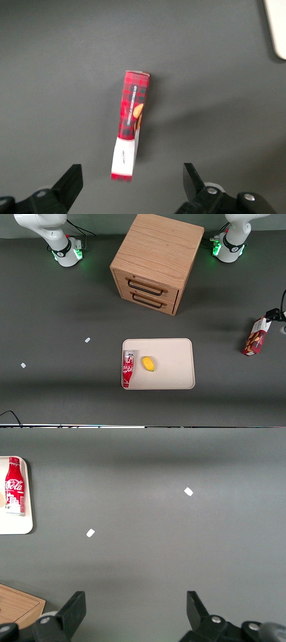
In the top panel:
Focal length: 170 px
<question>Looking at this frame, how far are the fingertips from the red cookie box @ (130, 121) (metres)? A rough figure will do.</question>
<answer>0.15m</answer>
